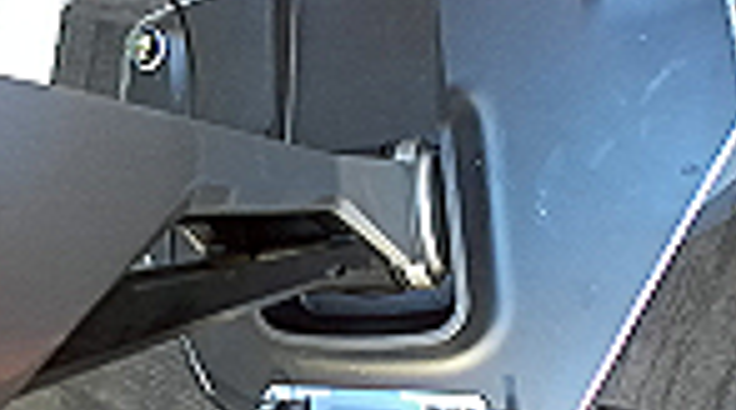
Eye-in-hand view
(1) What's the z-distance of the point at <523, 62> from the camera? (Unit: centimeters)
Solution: Depth: 38.6 cm.
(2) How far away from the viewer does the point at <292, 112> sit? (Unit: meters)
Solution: About 0.495 m from the camera.
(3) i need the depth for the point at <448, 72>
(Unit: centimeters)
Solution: The point at <448, 72> sits about 41.1 cm away.
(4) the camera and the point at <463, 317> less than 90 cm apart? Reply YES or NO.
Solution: YES
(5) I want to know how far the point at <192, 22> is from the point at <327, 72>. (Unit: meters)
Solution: Roughly 0.195 m.
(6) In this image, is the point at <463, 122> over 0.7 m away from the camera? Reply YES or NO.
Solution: NO
